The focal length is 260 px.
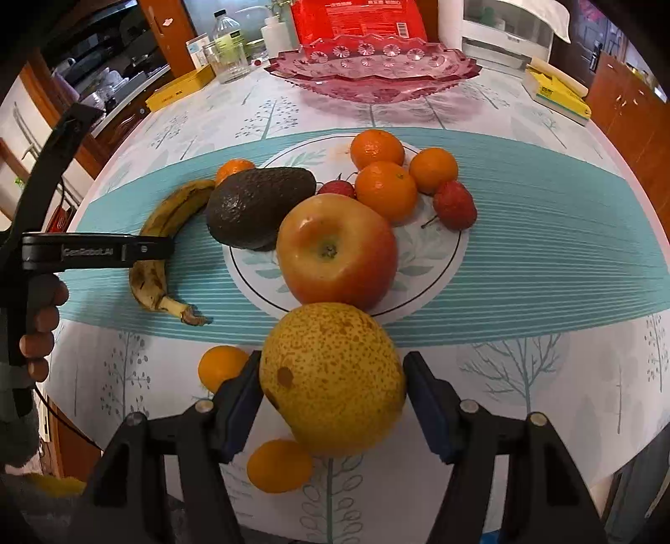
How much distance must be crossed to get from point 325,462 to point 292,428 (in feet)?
0.220

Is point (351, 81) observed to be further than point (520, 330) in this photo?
Yes

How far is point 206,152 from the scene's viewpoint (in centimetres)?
26.6

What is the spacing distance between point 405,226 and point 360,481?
17.5 cm

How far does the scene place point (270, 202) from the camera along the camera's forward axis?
15.3 cm

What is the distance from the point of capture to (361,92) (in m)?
0.201

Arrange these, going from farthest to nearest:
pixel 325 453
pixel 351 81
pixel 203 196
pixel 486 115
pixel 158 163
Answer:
pixel 158 163 → pixel 486 115 → pixel 203 196 → pixel 351 81 → pixel 325 453

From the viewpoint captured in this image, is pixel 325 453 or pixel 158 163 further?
pixel 158 163

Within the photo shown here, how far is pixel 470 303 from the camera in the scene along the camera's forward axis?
15.3 cm

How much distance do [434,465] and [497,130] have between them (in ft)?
1.147

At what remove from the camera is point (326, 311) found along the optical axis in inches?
3.79

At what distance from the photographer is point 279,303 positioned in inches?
6.69

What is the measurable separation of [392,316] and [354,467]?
0.097 m

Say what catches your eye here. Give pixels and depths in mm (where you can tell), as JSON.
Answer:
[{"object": "yellow box", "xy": [180, 90]}, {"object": "yellow sponge pack", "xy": [557, 94]}, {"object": "apple", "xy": [337, 248], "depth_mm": 123}, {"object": "speckled yellow pear", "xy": [335, 376], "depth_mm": 80}, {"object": "pink glass dish", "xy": [372, 69]}, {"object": "glass jar", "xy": [226, 58]}]

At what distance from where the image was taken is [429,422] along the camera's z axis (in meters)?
0.077

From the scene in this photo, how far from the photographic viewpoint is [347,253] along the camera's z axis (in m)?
0.120

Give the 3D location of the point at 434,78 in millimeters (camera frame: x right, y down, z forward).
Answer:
(89, -190, 161)

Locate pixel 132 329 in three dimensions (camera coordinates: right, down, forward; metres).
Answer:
(-0.187, 0.038, 0.178)
